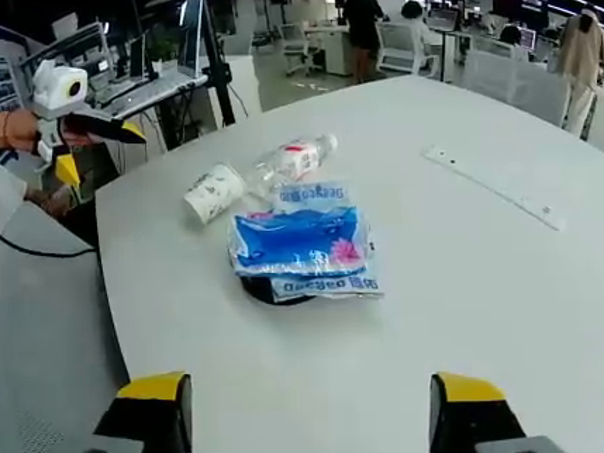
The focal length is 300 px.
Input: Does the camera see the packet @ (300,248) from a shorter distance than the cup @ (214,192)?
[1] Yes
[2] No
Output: [1] Yes
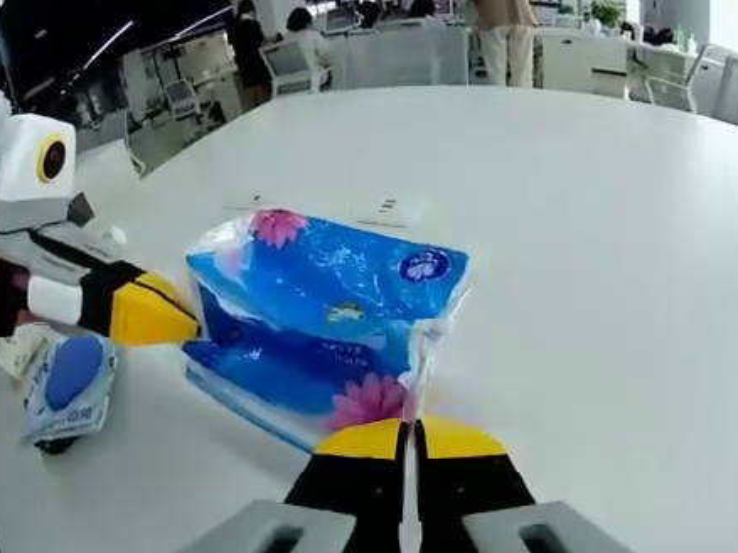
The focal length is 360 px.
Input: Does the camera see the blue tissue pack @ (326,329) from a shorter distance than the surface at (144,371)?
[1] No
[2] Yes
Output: [2] Yes
